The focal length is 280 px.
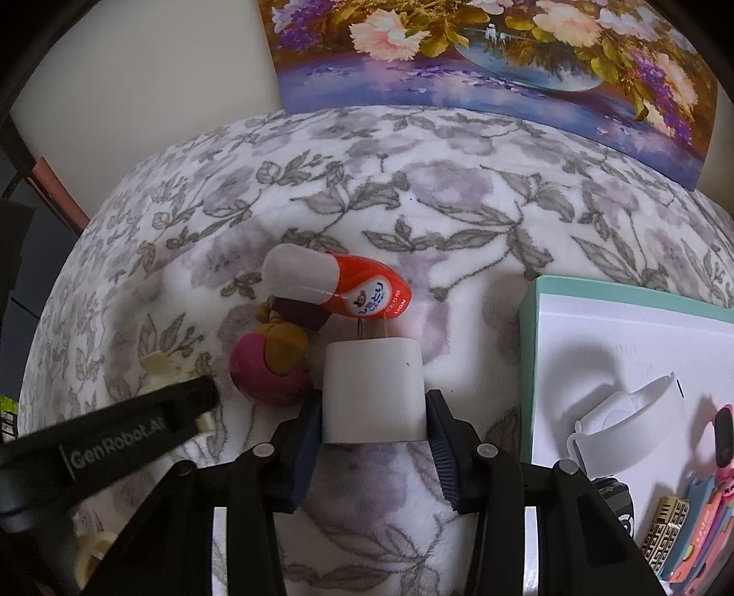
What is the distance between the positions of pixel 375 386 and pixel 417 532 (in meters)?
0.07

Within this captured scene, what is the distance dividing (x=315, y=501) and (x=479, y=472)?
0.272ft

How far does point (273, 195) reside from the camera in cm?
20.9

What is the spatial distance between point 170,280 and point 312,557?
0.693 feet

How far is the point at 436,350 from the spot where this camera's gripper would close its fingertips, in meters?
0.04

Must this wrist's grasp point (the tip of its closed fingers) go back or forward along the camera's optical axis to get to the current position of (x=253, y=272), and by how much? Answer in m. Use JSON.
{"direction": "forward", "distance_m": 0.046}

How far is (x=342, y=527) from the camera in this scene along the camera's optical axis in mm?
104

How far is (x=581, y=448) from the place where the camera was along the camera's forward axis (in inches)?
3.61

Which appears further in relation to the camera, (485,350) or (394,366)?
(485,350)

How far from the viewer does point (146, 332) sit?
17.2cm

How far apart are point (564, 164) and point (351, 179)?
0.636ft

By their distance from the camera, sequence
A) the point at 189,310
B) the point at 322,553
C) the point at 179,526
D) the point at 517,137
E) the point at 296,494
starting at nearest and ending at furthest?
1. the point at 179,526
2. the point at 296,494
3. the point at 322,553
4. the point at 189,310
5. the point at 517,137

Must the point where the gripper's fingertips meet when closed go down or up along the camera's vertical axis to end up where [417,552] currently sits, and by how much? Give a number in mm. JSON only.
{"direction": "down", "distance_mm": 66}

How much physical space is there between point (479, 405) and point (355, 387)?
5.9 cm

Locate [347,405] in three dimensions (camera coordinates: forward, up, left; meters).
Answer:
(0.102, -0.031, 0.009)

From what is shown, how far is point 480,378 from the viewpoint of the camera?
0.409 feet

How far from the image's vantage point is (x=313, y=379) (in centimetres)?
13.7

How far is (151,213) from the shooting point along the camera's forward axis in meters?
0.26

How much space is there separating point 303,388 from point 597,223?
0.739 feet

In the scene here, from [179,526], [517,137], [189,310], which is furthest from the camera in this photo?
[517,137]

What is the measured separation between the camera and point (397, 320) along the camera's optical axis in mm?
144

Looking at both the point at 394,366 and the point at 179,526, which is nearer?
the point at 179,526

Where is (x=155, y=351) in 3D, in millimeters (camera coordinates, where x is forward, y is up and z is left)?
(156, -20, 153)

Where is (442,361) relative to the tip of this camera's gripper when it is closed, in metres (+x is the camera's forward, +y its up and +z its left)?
(0.002, 0.018, -0.032)

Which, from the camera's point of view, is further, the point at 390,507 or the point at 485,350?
the point at 485,350

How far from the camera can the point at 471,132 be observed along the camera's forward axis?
0.21m

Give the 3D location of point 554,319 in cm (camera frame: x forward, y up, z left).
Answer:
(12.5, 0.2, -9.5)
